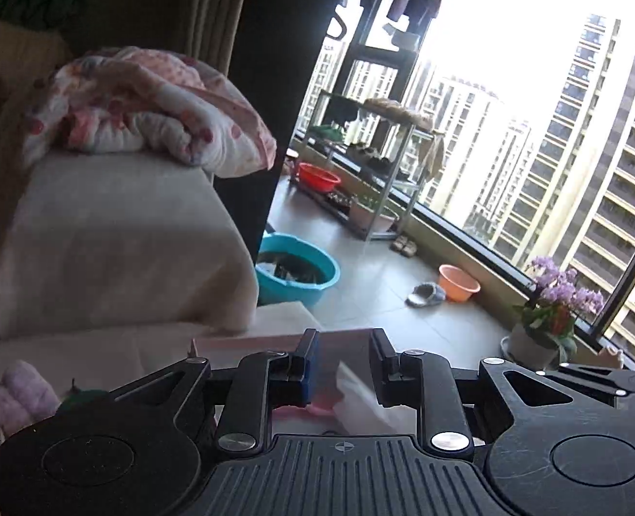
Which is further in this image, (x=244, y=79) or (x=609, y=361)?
(x=609, y=361)

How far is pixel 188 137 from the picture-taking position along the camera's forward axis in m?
0.446

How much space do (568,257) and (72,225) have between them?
2227 mm

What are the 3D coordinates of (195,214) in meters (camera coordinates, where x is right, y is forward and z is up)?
(-0.127, 0.359, 0.044)

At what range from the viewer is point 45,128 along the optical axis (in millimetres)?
356

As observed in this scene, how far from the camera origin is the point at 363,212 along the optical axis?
7.470ft

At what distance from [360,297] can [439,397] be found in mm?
1605

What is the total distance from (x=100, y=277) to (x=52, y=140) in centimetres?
22.9

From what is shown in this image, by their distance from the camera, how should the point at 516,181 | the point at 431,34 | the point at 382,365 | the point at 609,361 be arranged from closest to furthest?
the point at 382,365 < the point at 609,361 < the point at 516,181 < the point at 431,34

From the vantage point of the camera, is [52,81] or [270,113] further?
[270,113]

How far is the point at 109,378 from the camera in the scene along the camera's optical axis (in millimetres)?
294

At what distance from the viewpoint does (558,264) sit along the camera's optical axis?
180.0 centimetres

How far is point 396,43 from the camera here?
7.717ft

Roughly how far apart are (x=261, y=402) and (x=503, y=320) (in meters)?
2.083

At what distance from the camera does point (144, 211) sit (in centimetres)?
32.6

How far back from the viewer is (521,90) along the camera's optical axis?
72.57 inches

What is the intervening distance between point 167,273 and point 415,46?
2.595 meters

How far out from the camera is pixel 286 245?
5.165ft

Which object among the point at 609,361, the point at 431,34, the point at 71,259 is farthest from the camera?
the point at 431,34

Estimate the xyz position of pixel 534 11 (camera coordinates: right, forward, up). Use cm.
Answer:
(136.7, 161.8, 158.9)

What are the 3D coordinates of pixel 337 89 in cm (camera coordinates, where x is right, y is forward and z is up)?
(16.3, 299.8, 150.5)

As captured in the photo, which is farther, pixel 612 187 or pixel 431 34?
pixel 431 34

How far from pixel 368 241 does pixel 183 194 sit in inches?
76.18
